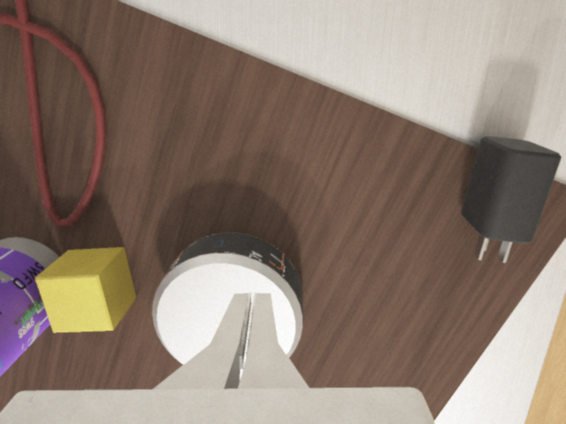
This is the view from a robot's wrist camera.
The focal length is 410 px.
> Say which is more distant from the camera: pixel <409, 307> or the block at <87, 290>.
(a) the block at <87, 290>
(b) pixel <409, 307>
b
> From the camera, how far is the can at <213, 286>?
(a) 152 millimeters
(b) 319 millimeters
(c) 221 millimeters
c
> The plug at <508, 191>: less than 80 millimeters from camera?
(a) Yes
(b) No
b
